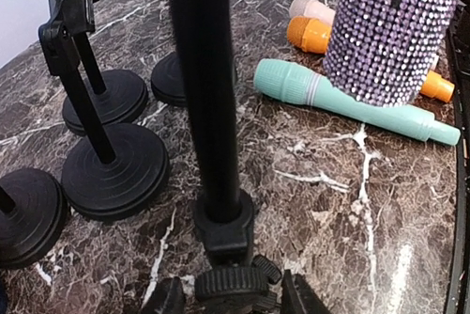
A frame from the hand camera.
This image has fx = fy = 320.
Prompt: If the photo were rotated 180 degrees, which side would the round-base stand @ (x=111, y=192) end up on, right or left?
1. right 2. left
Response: 1

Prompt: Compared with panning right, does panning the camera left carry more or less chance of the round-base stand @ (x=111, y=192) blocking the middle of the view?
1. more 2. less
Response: 1

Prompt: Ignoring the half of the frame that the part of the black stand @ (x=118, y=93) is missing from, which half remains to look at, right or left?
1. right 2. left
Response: 2

